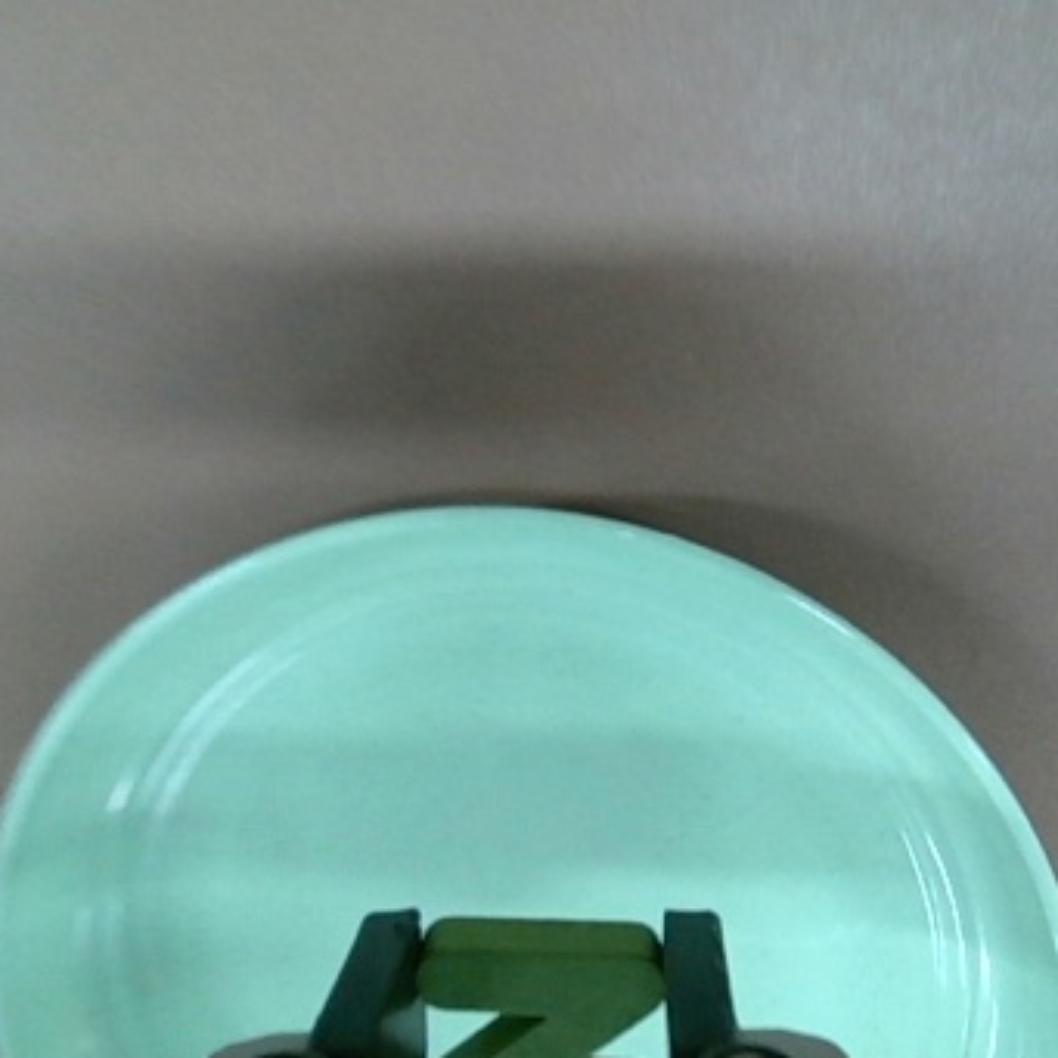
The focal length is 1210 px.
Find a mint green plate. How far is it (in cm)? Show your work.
Pixel: (448, 712)
Endpoints: (0, 816), (1018, 809)
Size in the image = √((1018 − 0)² + (816 − 809)²) = 1018 px
Physical size ≈ 17.5 cm
Distance from the camera = focal length × physical size / size in the image = 1210 × 17.5 / 1018 = 20.8 cm
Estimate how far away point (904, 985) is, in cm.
22.4
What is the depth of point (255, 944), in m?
0.24
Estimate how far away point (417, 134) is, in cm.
20.2
